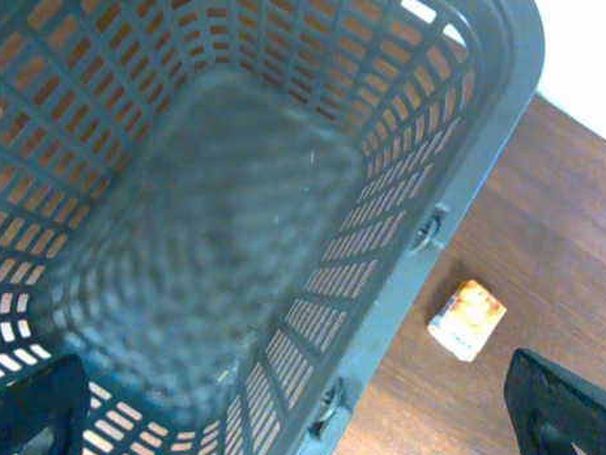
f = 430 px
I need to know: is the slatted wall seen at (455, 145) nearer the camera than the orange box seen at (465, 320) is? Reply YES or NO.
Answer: YES
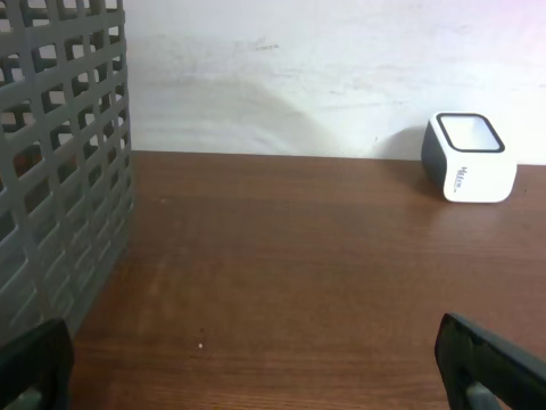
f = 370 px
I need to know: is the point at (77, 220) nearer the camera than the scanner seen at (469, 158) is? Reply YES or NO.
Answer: YES
